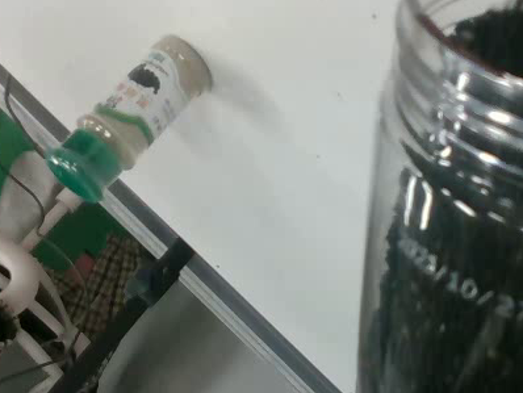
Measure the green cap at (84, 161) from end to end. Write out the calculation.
Actual span ~ 3.4 cm
Endpoints: (66, 187), (101, 139)
Span in pixels = sqrt((101 - 66)**2 + (187 - 139)**2) = 59 px
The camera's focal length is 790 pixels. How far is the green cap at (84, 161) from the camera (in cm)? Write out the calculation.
Depth = focal length * actual span / span in pixels = 790 * 3.4 / 59 = 45.5 cm
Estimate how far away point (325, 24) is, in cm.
37.8
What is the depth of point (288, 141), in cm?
48.2
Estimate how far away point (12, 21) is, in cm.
57.0
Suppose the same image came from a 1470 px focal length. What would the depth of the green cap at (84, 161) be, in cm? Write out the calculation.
Depth = focal length * actual span / span in pixels = 1470 * 3.4 / 59 = 84.7 cm
